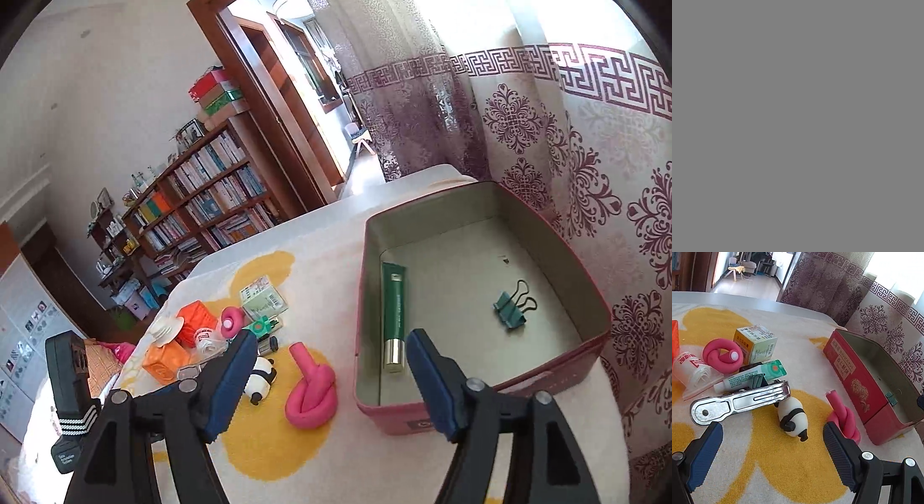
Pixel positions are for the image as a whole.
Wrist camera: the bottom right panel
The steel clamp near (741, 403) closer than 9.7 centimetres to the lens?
Nope

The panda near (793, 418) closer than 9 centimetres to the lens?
Nope

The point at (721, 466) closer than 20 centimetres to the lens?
Yep

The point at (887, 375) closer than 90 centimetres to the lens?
Yep

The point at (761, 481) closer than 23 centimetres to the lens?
Yep

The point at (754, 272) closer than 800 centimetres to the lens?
Yep

